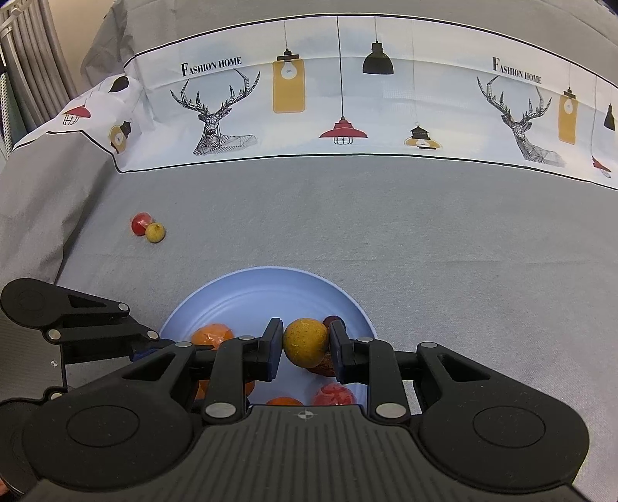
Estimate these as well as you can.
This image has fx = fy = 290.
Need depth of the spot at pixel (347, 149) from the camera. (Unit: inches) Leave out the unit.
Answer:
17.2
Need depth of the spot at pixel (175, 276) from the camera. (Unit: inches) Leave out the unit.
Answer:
12.4
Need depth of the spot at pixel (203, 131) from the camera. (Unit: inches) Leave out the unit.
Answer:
20.1
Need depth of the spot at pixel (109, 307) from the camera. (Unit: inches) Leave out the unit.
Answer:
5.8
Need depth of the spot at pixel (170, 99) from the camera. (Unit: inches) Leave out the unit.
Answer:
19.6
